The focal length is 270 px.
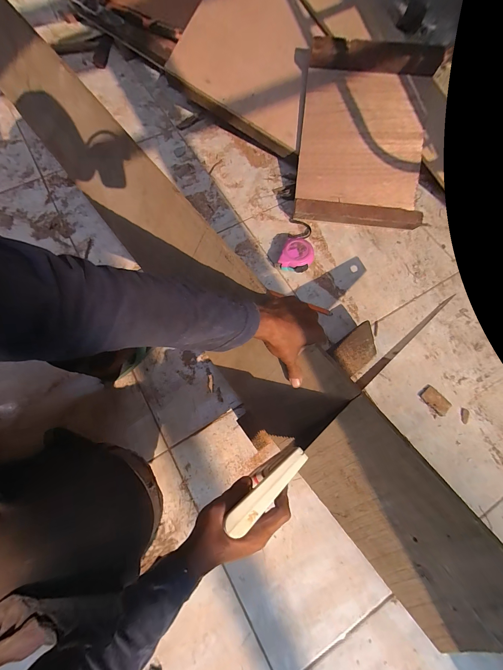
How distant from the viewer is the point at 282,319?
1.225 feet

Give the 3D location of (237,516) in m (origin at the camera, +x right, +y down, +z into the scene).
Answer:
(-0.016, 0.210, 0.317)

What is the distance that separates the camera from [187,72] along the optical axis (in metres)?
0.738

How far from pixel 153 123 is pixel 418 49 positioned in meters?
0.711

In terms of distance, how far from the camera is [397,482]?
38.3 cm

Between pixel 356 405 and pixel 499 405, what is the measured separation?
1.373 feet

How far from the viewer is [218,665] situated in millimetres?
426

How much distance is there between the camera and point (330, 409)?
0.416 meters

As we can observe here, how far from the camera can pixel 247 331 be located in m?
0.344

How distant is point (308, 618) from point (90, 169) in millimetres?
947

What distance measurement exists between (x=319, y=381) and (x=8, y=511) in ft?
1.167

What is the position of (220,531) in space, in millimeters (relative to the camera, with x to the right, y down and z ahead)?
(-35, 225, 313)

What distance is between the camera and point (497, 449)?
54.2 cm

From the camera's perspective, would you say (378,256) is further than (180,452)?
Yes

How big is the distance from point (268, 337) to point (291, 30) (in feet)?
2.982

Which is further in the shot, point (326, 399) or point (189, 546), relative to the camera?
point (326, 399)

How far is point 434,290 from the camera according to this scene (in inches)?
26.02

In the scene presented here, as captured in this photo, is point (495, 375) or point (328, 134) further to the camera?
point (328, 134)

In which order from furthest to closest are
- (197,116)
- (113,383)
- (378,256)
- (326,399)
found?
(197,116) → (378,256) → (113,383) → (326,399)

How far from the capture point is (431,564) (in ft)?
1.263

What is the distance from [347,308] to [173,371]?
41.7 cm

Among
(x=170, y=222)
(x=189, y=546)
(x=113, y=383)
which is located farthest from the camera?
(x=113, y=383)

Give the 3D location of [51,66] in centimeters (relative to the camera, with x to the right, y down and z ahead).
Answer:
(-43.8, -58.7, 59.9)
